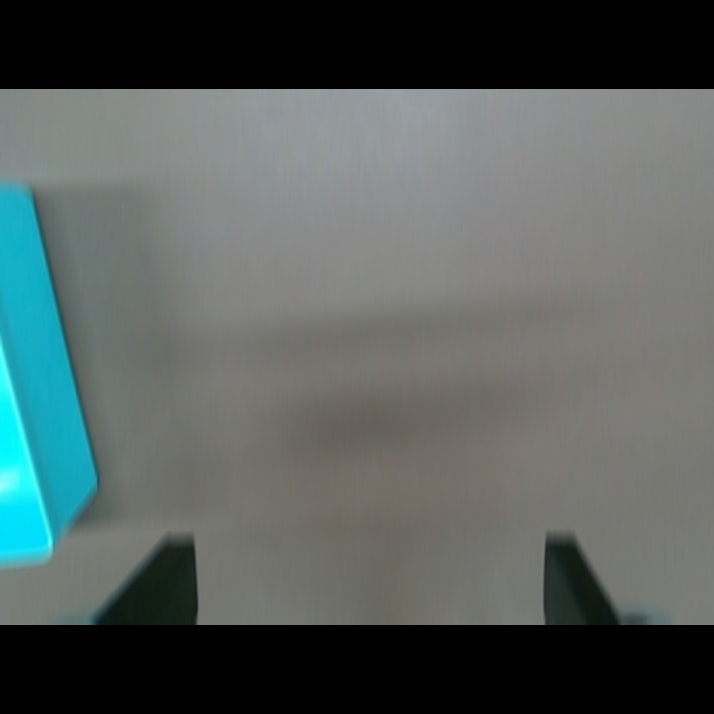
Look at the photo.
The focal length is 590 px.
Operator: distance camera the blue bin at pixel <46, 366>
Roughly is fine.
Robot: 21 inches
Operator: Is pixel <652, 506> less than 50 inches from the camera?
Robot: yes
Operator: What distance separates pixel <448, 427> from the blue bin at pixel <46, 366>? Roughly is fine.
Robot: 15 inches
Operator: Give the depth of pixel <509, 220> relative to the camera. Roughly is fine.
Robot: 21 inches
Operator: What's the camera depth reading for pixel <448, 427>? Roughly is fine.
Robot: 23 inches
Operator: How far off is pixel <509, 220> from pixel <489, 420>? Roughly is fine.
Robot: 8 inches
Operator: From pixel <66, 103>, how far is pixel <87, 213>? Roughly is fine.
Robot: 4 inches
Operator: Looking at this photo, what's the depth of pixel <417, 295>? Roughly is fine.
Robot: 22 inches
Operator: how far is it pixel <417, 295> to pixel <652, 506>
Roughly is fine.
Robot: 13 inches
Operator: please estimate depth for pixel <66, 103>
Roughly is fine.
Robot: 21 inches
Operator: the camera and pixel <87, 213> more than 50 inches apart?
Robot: no
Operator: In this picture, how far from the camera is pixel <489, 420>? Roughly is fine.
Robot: 23 inches
